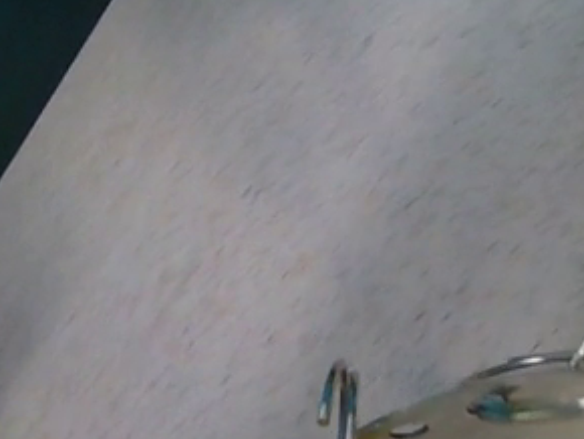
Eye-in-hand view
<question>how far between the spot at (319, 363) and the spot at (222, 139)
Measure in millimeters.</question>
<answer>About 175 mm apart.</answer>
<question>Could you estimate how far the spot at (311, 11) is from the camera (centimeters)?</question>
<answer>The depth is 49.0 cm.</answer>
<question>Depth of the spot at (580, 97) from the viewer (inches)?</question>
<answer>The spot at (580, 97) sits about 13.6 in away.</answer>
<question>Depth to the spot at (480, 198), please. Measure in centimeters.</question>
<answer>Depth: 35.0 cm.</answer>
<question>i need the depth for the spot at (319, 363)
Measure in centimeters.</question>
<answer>Approximately 35.5 cm.</answer>
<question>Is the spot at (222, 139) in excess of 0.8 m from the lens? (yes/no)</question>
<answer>No</answer>
